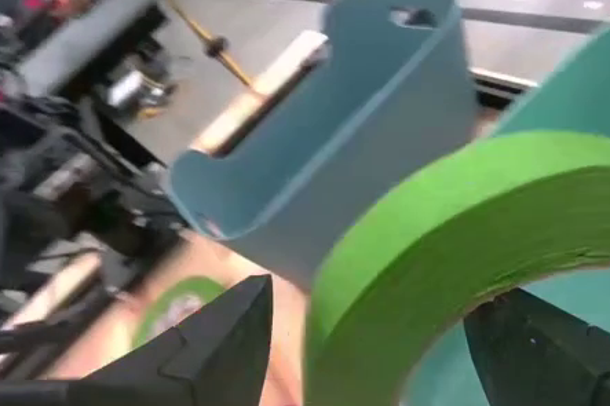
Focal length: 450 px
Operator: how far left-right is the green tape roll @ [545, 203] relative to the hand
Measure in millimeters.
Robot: 29 millimeters to the right, roughly.
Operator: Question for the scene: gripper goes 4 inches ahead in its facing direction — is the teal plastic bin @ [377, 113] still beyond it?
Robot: yep
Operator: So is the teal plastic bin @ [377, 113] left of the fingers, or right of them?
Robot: Right, that's it.
